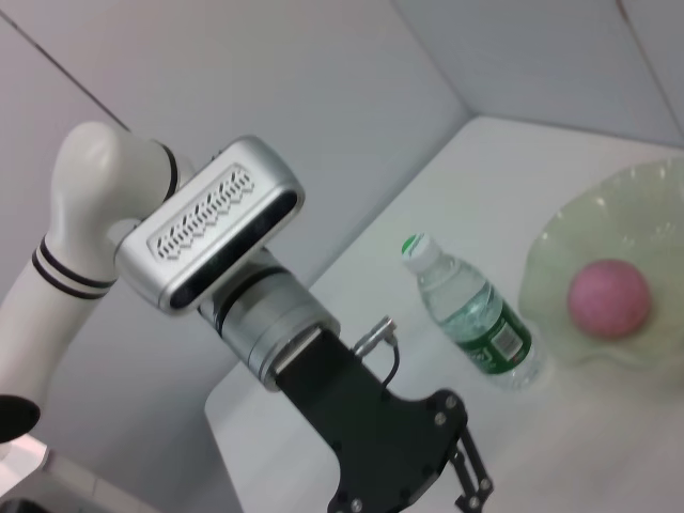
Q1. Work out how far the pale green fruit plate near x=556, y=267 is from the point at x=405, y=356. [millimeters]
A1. 203 millimeters

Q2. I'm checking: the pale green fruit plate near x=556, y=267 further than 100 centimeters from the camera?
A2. No

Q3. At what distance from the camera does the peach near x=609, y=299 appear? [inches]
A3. 21.0 inches

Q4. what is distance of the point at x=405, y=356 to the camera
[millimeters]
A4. 728 millimeters

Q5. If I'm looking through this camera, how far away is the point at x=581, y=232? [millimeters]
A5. 622 millimeters

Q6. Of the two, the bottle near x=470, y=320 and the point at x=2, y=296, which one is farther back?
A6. The point at x=2, y=296

